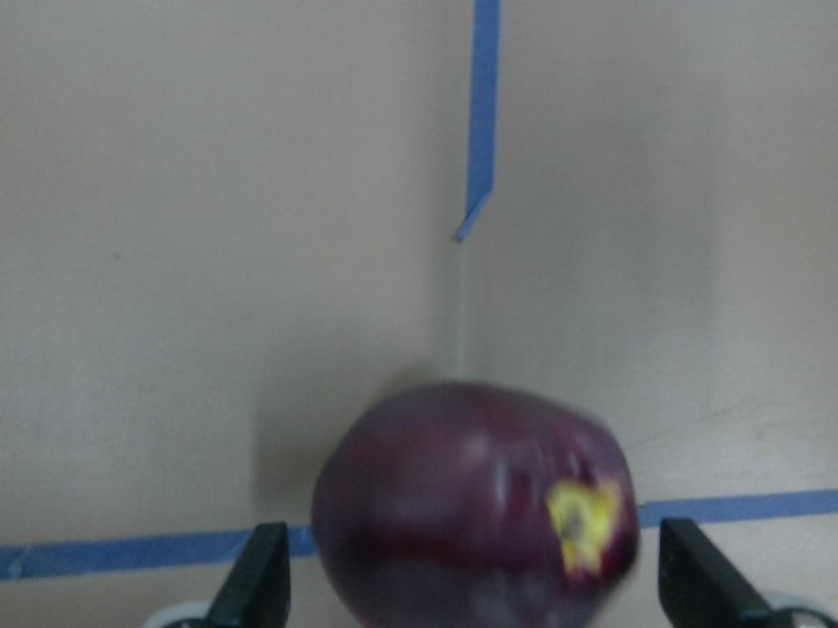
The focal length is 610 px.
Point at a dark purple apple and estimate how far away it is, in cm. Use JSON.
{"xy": [473, 506], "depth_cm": 15.3}
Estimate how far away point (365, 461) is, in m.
0.175
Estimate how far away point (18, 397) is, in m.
0.177
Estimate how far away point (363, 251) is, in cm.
20.3
